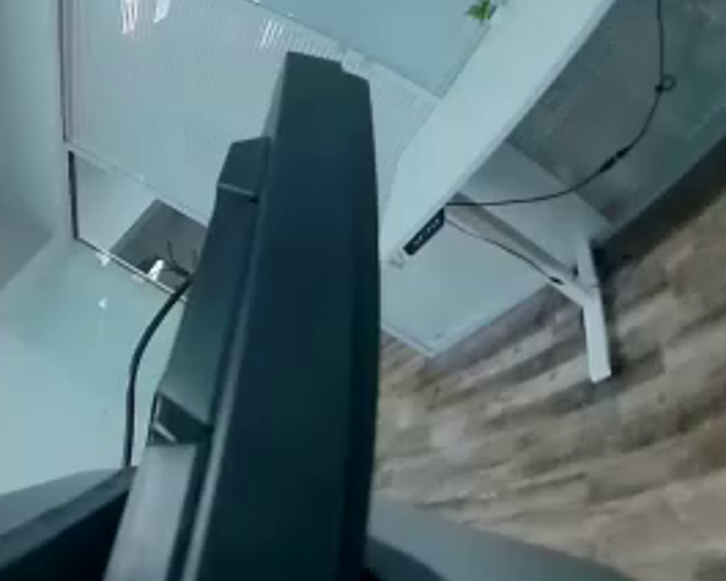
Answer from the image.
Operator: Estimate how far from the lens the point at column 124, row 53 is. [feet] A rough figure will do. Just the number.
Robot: 5
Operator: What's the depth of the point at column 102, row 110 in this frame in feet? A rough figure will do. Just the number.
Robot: 5
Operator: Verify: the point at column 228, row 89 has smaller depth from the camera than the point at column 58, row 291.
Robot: Yes
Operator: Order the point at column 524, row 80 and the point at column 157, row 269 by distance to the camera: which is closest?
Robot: point at column 524, row 80
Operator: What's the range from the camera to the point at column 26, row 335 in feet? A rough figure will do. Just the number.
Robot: 7
